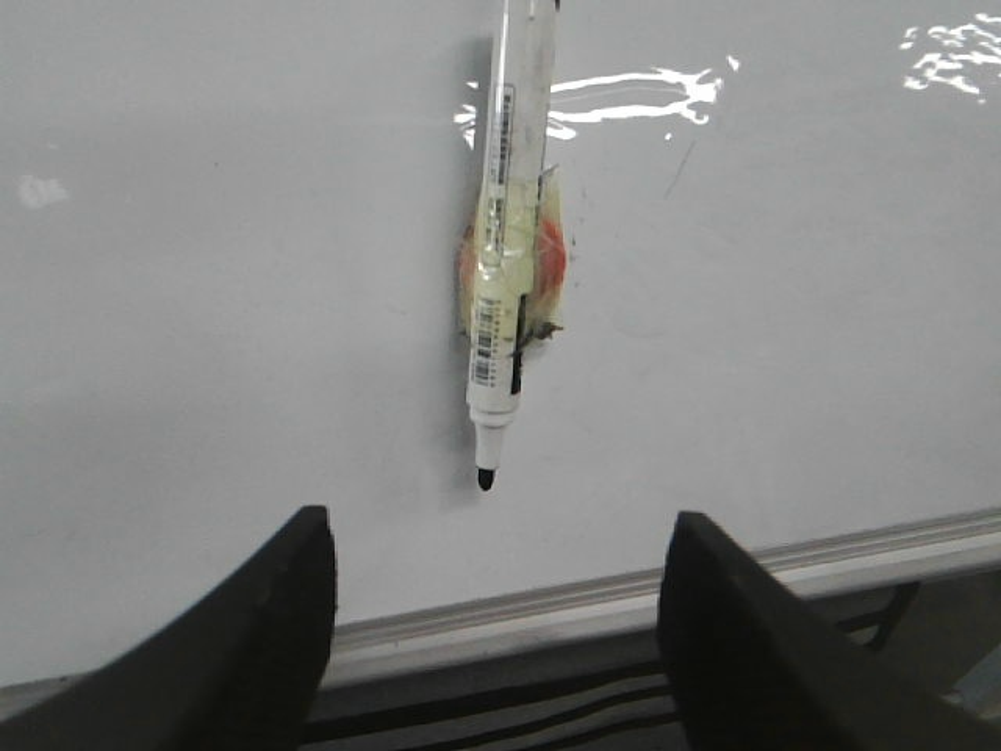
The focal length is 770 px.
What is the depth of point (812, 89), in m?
0.22
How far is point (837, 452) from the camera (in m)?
0.25
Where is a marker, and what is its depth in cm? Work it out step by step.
Position in the image: (505, 227)
Edge pixels: (472, 240), (533, 246)
Apparent size = sqrt((533 - 472)^2 + (246 - 240)^2) = 61 px
True size: about 1.6 cm
Depth = focal length * true size / apparent size = 770 * 1.6 / 61 = 20.2 cm
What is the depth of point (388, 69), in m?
0.21
